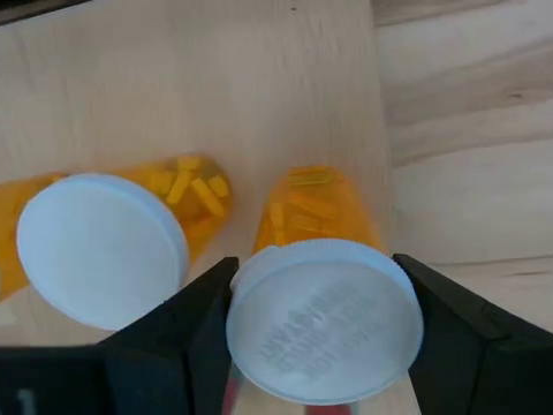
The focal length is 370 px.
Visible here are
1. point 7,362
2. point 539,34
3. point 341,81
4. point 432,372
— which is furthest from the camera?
point 539,34

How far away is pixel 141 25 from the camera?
5.77 inches

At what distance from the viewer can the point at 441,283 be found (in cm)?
8.5

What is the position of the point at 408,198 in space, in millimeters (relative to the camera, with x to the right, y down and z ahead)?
(69, -4, 196)

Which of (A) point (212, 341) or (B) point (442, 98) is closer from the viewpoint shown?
(A) point (212, 341)

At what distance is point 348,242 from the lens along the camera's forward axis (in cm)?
7.7

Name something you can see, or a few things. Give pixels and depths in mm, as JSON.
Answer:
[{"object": "round white cap", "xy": [322, 319], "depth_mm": 78}]

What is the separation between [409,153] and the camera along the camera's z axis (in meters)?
0.190

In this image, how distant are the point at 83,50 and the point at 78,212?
9.6 cm

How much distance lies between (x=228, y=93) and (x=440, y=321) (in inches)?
4.49

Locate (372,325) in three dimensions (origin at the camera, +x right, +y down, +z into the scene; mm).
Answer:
(20, 25, 78)

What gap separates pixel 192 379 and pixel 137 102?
12.3 cm

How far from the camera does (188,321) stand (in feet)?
0.223

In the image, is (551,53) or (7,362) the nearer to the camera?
(7,362)

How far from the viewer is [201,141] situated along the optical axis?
15.6 centimetres

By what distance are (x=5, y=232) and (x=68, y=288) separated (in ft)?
0.133

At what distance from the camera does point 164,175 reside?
0.145 meters

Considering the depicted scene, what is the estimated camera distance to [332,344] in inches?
3.13
